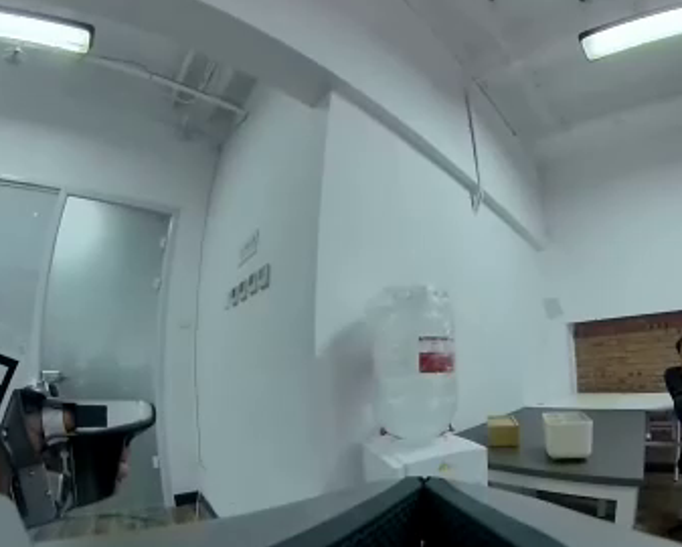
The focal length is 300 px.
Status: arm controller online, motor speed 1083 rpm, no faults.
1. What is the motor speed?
1083 rpm
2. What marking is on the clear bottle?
A red label
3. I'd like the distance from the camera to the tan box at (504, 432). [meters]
0.90 metres
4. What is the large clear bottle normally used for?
Holding drinking water
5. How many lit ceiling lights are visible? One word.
Two
